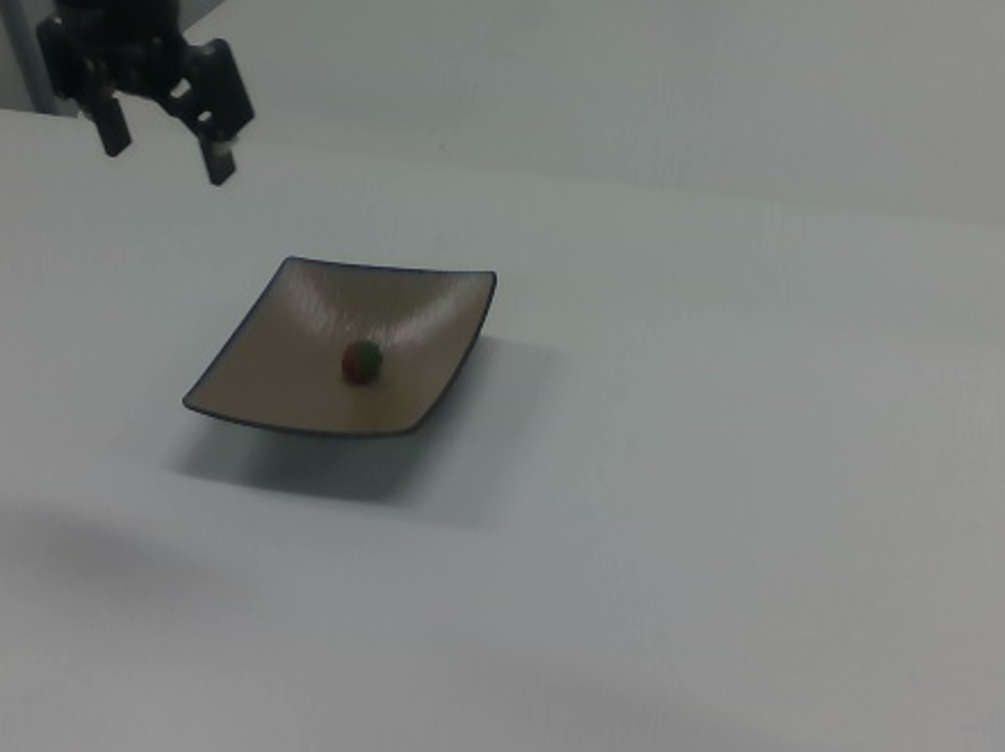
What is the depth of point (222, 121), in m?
0.857
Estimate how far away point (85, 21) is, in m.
0.826
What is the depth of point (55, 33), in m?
0.896
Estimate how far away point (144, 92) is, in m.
0.882
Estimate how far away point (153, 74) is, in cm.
86.5
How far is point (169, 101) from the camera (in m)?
0.865
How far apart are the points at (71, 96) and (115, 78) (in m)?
0.057
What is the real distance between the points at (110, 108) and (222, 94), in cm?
12.2
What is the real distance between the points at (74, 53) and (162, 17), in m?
0.107
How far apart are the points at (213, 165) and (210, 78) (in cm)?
7.4
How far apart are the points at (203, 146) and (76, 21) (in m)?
0.114
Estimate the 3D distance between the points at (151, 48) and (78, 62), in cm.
10.3
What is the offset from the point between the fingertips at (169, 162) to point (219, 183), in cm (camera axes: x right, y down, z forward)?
3.8, 1.5, -3.0
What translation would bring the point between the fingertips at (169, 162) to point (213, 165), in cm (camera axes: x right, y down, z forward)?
3.5, 0.3, -4.0
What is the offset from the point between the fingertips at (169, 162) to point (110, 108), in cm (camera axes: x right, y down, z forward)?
-4.0, -3.7, 0.2
